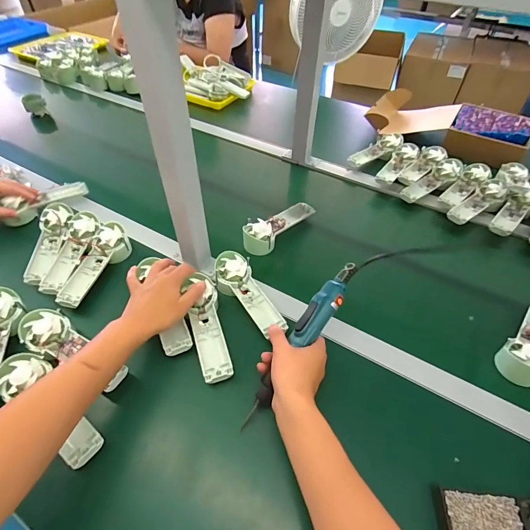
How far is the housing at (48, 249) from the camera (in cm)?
63.2
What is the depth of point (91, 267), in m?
0.581
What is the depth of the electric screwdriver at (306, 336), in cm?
47.1
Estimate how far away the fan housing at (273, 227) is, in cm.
69.1
